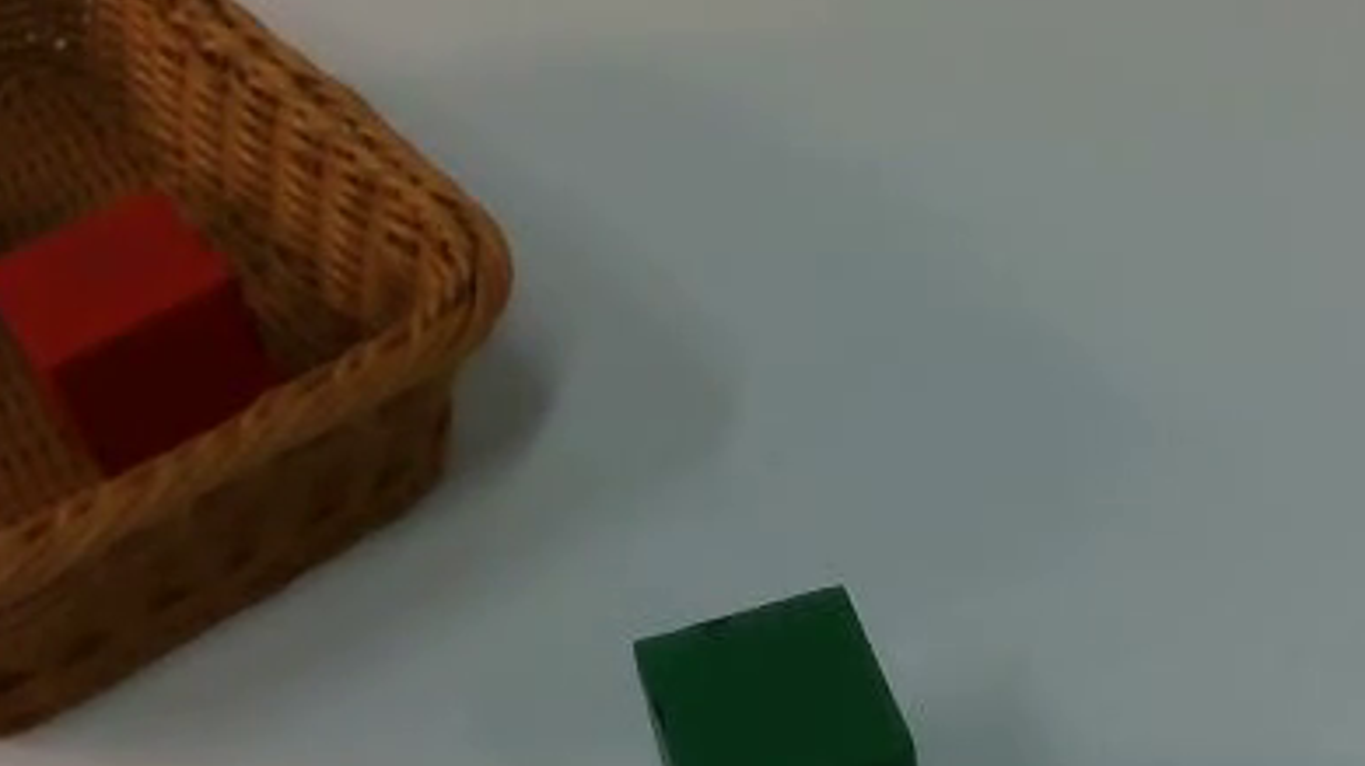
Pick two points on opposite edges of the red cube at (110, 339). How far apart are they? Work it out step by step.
True span ≈ 5.1 cm
Opposite edges: (38, 376), (235, 278)
Apparent span = √((235 − 38)² + (376 − 278)²) = 220 px
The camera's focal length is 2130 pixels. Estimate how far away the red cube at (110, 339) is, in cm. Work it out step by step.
Depth = focal length × true span / apparent span = 2130 × 5.1 / 220 = 49.4 cm
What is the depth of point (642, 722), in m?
0.505
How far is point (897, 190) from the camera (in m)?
0.633
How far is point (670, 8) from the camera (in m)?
0.701
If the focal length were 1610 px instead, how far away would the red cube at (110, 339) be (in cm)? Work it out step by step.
Depth = focal length × true span / apparent span = 1610 × 5.1 / 220 = 37.3 cm
